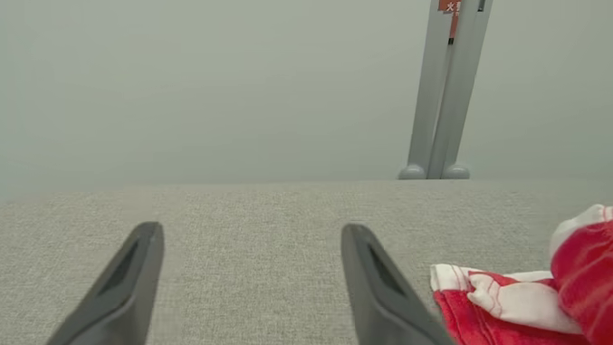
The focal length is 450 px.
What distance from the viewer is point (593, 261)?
0.689 ft

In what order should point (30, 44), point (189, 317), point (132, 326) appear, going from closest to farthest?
point (132, 326) → point (189, 317) → point (30, 44)

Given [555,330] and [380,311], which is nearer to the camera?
[380,311]

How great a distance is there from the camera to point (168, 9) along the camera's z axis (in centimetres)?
61.2

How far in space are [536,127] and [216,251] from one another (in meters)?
0.593

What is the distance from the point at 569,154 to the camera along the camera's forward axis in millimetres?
747

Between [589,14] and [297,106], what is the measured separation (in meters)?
0.399

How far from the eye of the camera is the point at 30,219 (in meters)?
0.357

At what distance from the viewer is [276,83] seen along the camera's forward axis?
2.193ft

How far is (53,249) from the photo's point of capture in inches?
12.28

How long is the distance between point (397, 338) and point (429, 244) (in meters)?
0.254

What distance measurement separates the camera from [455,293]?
0.262m

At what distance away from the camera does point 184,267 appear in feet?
0.949

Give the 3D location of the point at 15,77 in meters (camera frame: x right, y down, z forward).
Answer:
(-0.443, -0.149, 0.635)

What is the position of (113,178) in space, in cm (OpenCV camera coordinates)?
(-32.7, 0.9, 72.2)

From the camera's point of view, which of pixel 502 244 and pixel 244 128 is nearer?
pixel 502 244

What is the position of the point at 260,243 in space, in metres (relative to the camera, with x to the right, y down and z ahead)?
(-0.033, 0.051, 0.317)

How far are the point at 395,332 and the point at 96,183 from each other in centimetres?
74.6

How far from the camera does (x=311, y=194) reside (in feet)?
1.291

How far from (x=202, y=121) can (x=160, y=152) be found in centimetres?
9.0

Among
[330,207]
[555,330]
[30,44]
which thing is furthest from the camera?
[30,44]

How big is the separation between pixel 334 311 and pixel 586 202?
0.251 metres
